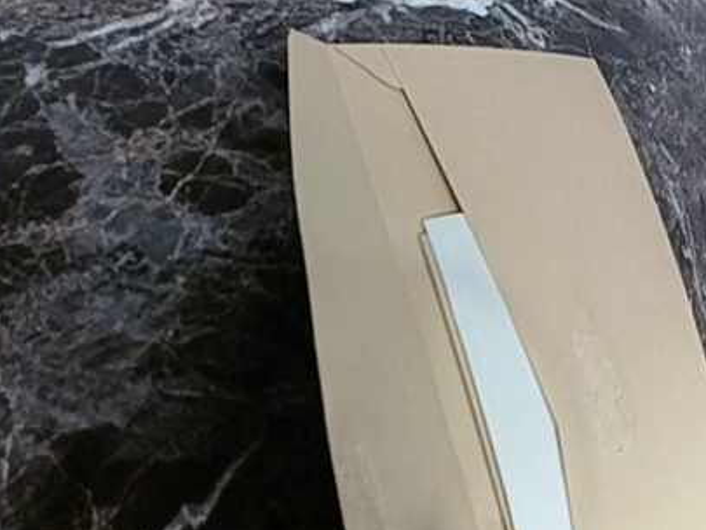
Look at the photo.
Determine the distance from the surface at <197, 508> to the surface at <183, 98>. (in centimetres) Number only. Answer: 8.7
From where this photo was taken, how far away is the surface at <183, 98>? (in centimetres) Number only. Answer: 12.7
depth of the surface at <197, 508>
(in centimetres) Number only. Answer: 10.5
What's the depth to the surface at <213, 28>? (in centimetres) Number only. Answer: 13.6
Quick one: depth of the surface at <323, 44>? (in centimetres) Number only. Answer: 14.9
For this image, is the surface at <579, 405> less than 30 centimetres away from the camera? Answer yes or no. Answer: yes
